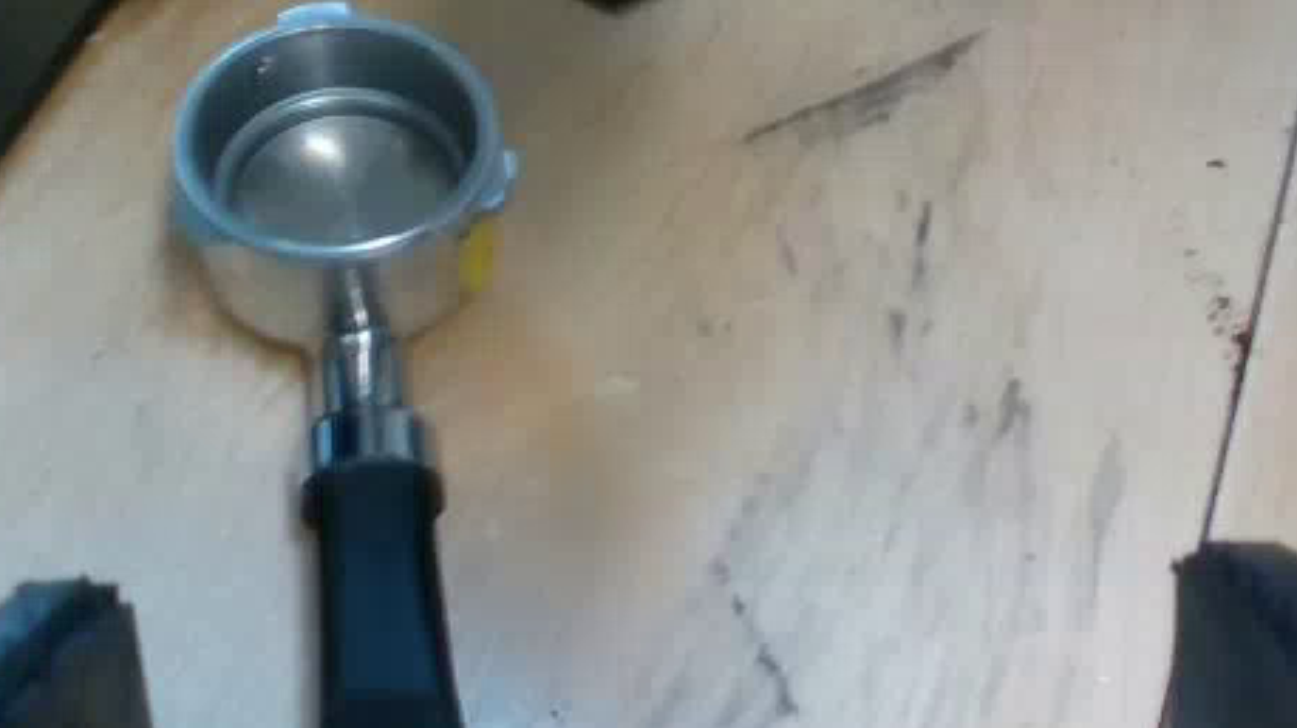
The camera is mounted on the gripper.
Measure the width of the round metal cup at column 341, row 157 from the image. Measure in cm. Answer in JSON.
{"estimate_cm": 5.9}

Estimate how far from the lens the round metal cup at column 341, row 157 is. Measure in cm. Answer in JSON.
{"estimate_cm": 34.6}

